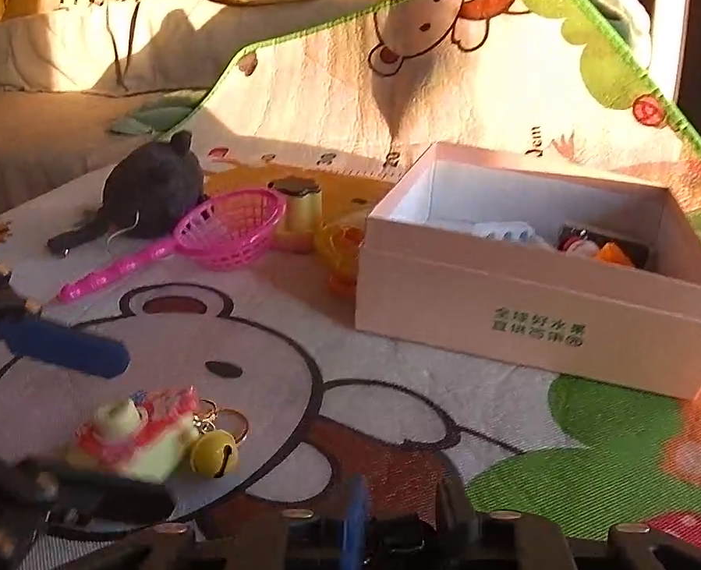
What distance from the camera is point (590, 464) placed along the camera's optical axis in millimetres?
237

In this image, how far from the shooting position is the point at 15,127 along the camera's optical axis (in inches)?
47.56

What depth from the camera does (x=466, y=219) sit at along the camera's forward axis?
1.552 ft

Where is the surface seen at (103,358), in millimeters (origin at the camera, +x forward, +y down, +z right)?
(223, 28, -102)

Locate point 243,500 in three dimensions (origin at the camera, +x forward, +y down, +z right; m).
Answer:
(0.216, 0.084, -0.043)

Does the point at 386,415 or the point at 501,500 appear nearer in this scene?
the point at 501,500

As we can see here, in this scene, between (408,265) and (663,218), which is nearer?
(408,265)

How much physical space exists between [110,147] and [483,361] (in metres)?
0.91

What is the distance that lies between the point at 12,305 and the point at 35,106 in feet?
4.91

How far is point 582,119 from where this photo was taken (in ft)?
2.17

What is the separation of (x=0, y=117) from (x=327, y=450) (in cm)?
151.9

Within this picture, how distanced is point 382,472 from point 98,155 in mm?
949

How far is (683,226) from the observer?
350 mm

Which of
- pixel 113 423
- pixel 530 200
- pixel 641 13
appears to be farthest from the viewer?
pixel 641 13

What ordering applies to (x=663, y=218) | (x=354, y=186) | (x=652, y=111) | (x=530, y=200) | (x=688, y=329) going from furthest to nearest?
(x=652, y=111), (x=354, y=186), (x=530, y=200), (x=663, y=218), (x=688, y=329)

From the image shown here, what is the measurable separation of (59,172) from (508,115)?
2.683 feet

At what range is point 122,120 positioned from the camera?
104.1cm

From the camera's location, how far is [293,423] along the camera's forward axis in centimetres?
25.7

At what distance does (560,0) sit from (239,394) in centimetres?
63.0

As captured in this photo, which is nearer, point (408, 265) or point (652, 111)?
point (408, 265)

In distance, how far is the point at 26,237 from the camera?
1.378 feet

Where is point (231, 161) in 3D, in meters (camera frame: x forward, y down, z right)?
(0.600, -0.132, -0.127)

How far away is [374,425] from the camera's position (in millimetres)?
259
